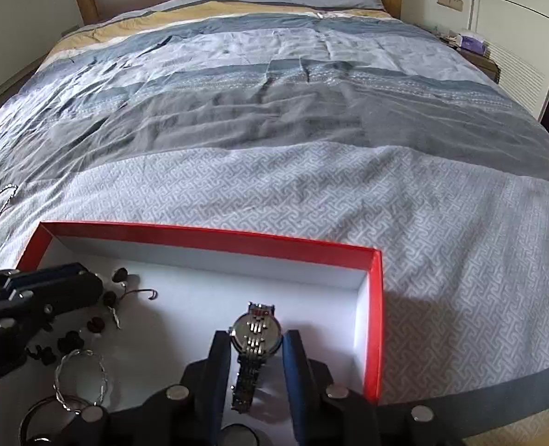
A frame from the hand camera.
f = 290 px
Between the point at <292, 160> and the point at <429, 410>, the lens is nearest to the point at <429, 410>.
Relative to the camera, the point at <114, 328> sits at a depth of 13.3 centimetres.
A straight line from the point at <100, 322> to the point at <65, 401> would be 5.5 centimetres long.
